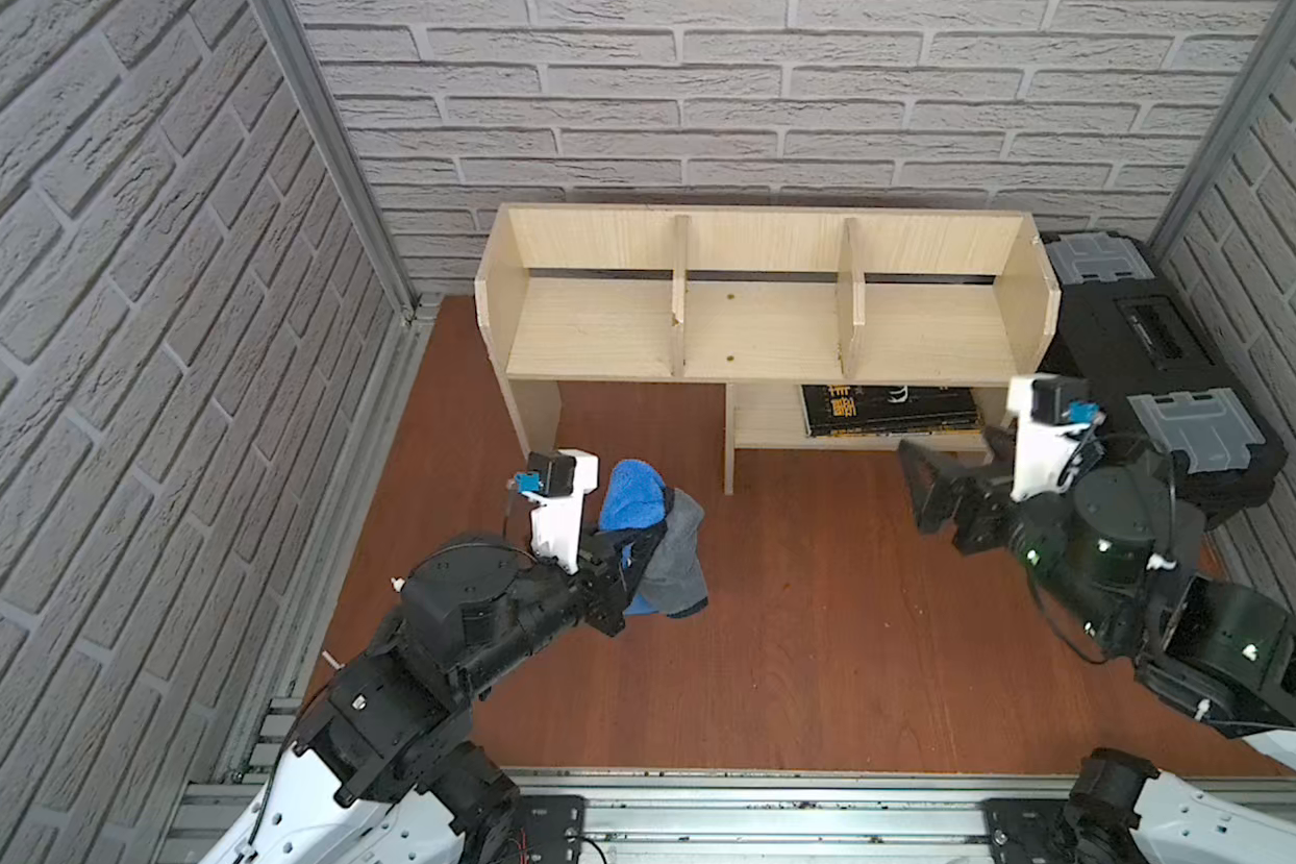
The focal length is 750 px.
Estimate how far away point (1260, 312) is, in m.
0.962
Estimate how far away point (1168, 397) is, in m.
0.892
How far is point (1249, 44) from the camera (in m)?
0.929
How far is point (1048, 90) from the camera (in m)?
0.986
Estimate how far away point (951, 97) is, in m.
0.990
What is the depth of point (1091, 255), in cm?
105.3
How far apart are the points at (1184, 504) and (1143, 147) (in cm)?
78.3
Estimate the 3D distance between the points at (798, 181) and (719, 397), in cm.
41.8
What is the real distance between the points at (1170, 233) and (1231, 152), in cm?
14.1
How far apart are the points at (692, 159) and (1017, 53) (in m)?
0.443
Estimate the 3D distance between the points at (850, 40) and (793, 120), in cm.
13.0
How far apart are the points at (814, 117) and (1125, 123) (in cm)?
42.3
